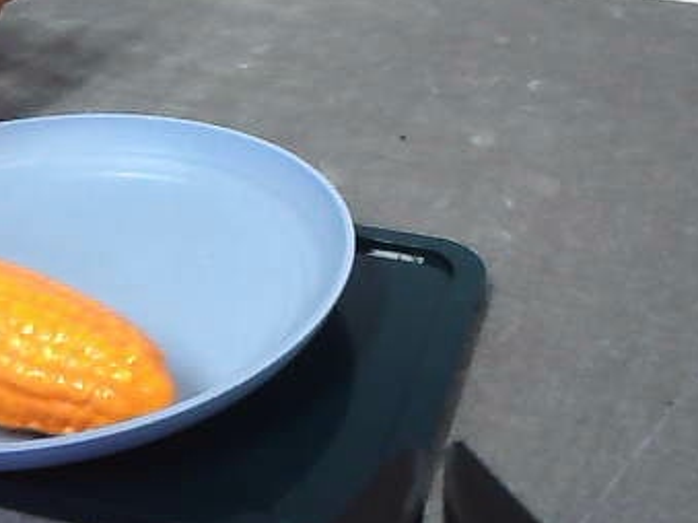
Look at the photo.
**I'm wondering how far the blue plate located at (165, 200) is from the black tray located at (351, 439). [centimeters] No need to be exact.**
Around 15cm

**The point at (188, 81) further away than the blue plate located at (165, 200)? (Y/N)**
Y

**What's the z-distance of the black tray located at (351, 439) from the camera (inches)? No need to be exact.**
Around 11in

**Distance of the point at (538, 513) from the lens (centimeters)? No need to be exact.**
Around 26cm

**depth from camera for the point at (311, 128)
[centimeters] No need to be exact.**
Around 47cm

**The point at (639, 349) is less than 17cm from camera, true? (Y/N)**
N

